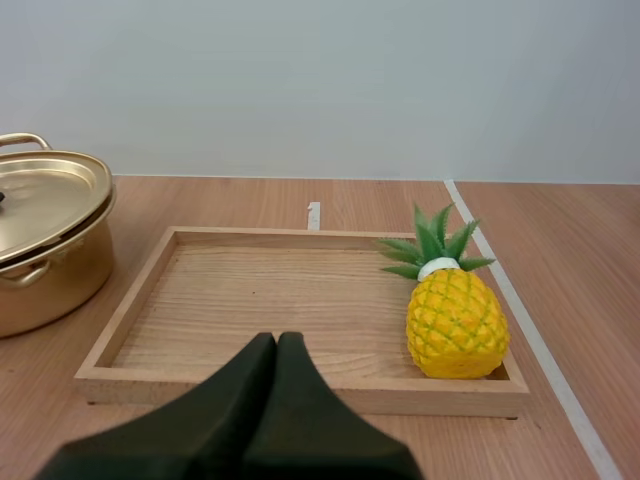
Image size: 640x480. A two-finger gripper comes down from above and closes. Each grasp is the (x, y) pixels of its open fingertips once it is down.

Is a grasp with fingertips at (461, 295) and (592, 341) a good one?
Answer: No

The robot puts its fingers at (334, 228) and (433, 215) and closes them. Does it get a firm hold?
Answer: No

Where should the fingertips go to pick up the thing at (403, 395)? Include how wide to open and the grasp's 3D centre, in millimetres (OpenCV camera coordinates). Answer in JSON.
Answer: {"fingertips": [[395, 295], [519, 339]], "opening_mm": 79, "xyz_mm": [84, 46, 247]}

